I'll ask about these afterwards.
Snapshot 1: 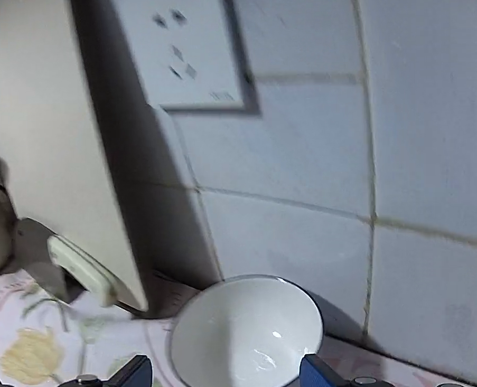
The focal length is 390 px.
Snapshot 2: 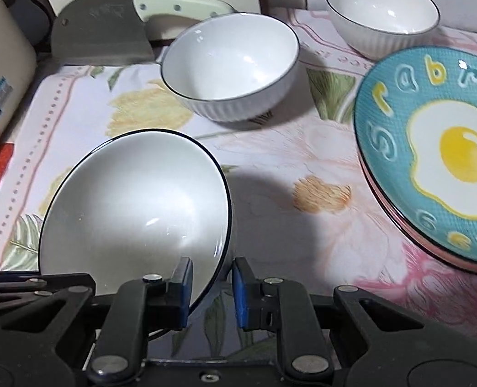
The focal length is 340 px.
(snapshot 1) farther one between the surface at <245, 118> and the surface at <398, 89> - The surface at <245, 118>
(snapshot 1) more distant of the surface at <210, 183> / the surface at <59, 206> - The surface at <59, 206>
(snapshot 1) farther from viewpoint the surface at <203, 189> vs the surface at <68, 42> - The surface at <203, 189>
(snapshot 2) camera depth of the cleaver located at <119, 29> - 34.2 cm
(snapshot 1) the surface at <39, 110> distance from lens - 33.8 cm
